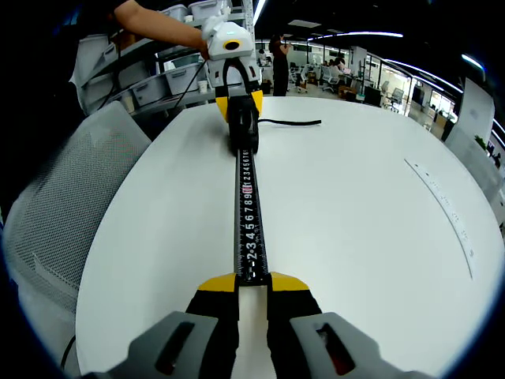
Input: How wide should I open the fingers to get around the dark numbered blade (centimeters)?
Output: 2.5
